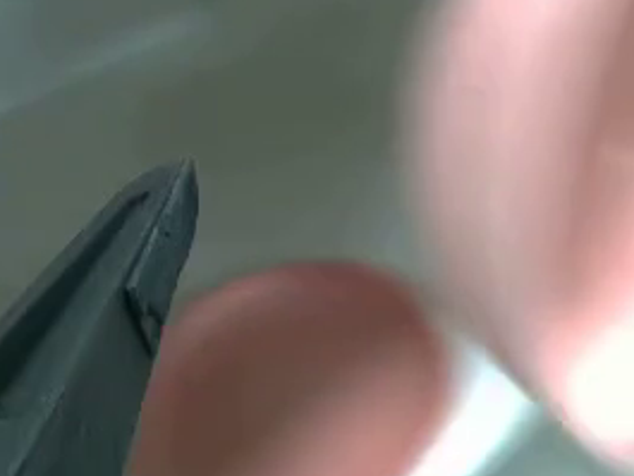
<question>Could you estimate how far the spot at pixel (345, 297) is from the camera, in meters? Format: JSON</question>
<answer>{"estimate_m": 0.462}</answer>
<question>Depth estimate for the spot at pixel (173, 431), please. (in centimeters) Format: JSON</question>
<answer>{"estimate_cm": 41.1}</answer>
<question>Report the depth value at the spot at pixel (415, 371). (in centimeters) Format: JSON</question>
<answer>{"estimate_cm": 42.5}</answer>
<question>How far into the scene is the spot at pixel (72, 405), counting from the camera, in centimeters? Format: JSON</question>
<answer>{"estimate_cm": 8.9}</answer>
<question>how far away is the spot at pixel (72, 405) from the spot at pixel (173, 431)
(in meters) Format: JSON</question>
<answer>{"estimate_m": 0.334}</answer>
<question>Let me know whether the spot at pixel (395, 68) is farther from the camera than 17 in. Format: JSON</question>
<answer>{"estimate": true}</answer>
